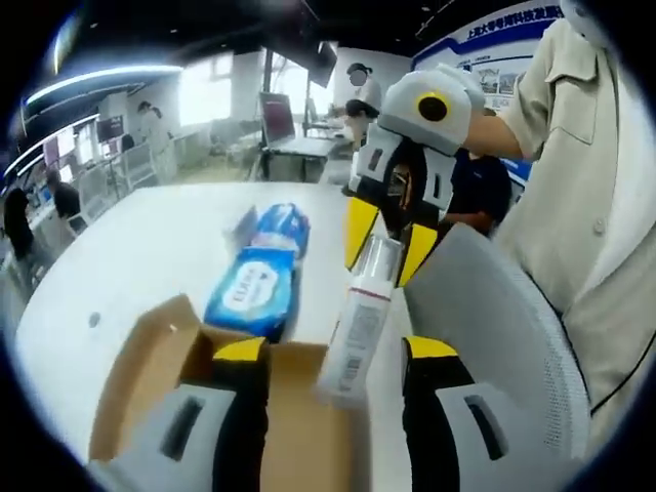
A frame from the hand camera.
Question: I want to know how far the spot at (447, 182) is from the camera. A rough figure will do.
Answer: approx. 6 in

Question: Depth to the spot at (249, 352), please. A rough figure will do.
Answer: approx. 3 in

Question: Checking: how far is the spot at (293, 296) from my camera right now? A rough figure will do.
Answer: approx. 13 in

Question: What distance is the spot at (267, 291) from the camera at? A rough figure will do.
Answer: approx. 12 in

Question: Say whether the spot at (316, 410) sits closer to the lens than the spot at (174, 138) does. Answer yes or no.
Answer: yes

